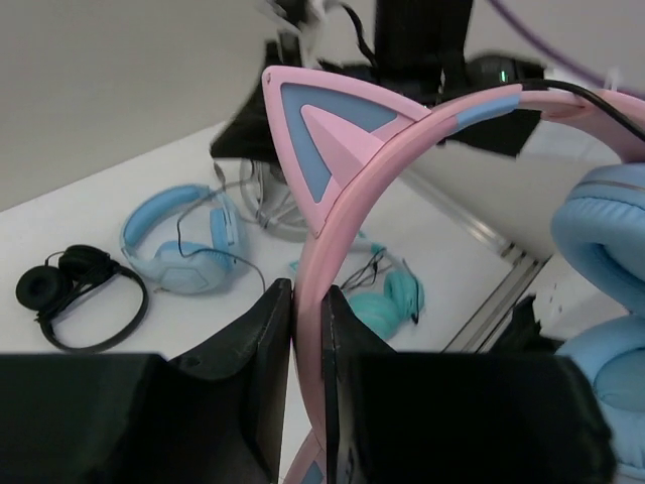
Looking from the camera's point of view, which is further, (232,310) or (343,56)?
(343,56)

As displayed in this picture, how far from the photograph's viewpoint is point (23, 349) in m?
0.559

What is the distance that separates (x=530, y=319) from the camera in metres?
0.556

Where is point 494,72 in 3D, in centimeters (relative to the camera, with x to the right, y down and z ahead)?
(14.0, -14.1, 31.9)

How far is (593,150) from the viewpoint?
1.056 feet

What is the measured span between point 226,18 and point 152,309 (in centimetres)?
55.9

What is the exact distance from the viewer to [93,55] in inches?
24.74

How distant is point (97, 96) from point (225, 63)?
26.6 centimetres

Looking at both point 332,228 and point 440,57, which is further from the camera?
point 440,57

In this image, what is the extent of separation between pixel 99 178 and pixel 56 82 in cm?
19.8

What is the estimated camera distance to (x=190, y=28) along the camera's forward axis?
715 millimetres

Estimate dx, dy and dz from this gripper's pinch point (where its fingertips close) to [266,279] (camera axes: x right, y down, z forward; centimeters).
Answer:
(-9.2, 4.3, 54.3)

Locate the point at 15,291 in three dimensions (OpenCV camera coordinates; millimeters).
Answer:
(-447, 67, 570)

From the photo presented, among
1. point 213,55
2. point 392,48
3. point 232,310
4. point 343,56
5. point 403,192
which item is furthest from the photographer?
point 343,56

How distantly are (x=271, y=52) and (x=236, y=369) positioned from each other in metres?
0.306

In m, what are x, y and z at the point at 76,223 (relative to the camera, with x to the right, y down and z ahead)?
(-0.439, -0.040, 0.699)

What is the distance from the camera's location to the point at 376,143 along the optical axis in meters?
0.132

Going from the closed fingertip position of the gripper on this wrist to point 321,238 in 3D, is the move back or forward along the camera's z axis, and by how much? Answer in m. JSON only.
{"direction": "back", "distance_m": 0.021}

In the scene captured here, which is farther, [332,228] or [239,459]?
[332,228]

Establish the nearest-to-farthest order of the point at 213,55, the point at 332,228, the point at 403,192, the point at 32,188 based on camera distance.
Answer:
the point at 332,228 → the point at 32,188 → the point at 213,55 → the point at 403,192

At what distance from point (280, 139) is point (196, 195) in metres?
0.641

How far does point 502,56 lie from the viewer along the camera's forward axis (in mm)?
330

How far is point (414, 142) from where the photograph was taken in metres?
0.129

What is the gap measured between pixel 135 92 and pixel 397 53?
59.7 centimetres

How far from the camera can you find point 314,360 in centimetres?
12.8

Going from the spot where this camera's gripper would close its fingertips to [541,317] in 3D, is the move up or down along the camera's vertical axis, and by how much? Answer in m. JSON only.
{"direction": "down", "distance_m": 0.081}

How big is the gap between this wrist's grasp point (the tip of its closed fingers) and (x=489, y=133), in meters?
0.239
